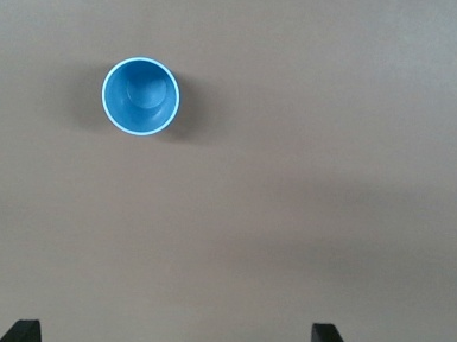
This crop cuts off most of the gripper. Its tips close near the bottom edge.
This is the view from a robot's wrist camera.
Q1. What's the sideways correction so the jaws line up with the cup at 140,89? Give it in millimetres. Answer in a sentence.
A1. I need to move sideways to line up with the cup at 140,89, and the move is 71 millimetres to the left.

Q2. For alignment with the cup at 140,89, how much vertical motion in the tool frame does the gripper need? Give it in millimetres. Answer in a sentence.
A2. In the gripper's frame, the cup at 140,89 sits relative to its pointing line, up or down, at 106 millimetres up.

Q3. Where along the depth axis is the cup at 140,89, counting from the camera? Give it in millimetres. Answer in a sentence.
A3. Measured from the camera, the cup at 140,89 is 565 millimetres away.

